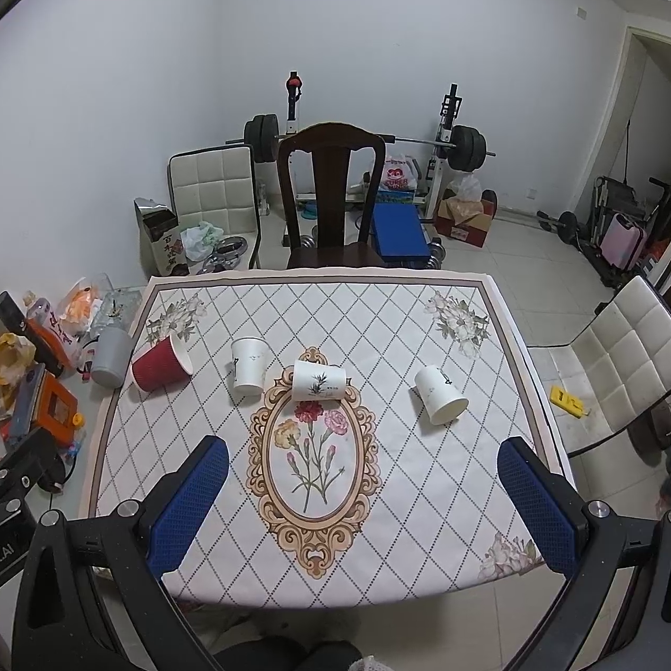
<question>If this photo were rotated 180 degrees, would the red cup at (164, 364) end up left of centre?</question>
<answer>no</answer>
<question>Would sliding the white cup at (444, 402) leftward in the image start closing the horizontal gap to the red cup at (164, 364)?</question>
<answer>yes</answer>
